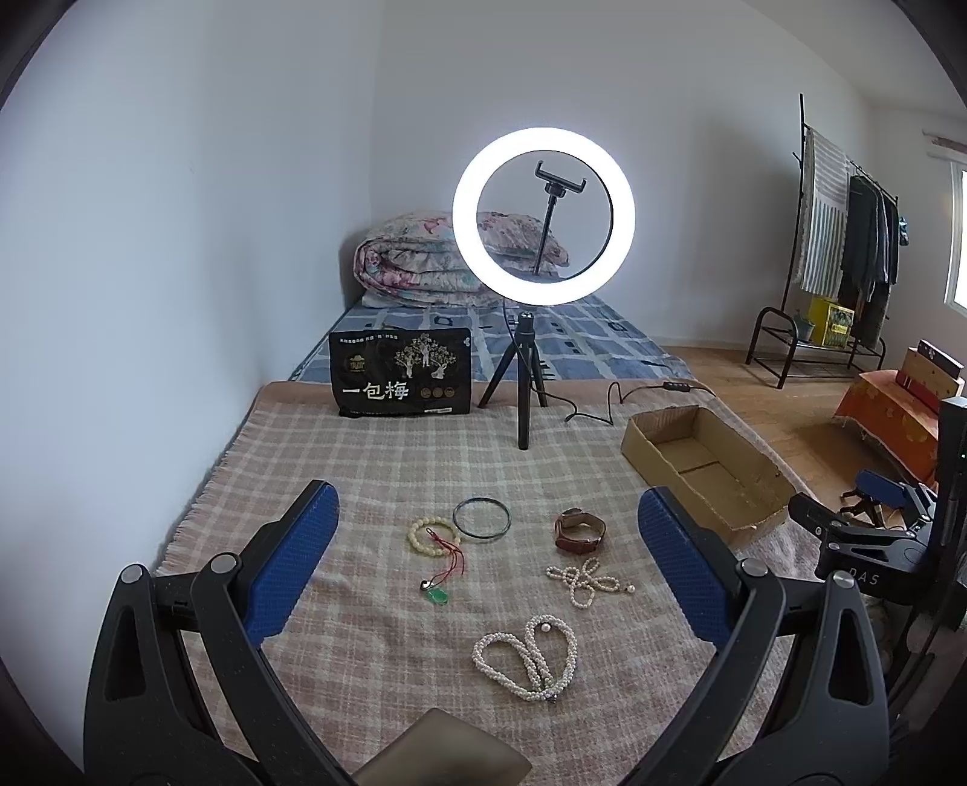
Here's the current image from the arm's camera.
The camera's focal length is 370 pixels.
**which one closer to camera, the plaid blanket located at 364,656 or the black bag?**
The plaid blanket

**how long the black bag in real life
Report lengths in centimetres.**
About 23.4 cm

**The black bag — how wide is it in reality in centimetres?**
About 14.2 cm

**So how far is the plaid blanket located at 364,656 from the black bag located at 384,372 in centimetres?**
About 43.2 cm

